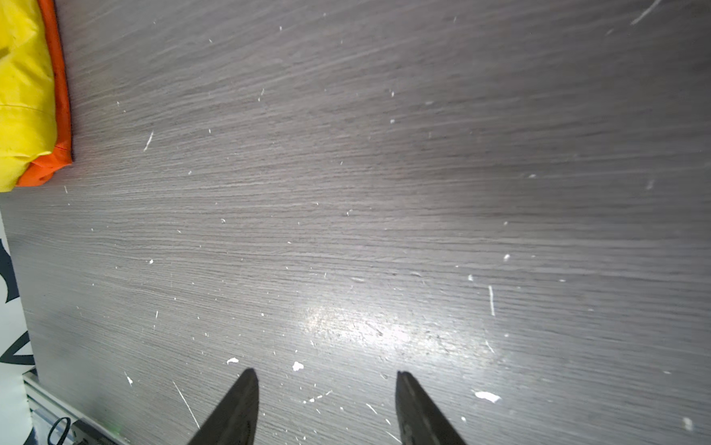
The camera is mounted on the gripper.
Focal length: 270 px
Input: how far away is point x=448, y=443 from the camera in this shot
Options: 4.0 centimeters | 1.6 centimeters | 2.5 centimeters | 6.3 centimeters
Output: 6.3 centimeters
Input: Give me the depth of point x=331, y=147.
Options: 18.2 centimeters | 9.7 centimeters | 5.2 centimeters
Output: 18.2 centimeters
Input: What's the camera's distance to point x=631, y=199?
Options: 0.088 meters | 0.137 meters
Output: 0.137 meters
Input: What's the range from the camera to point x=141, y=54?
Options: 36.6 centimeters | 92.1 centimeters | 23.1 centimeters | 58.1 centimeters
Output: 23.1 centimeters
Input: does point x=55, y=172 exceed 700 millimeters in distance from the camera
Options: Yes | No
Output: No
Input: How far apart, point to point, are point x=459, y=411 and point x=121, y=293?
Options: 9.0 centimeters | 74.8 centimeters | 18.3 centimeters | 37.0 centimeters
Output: 37.0 centimeters
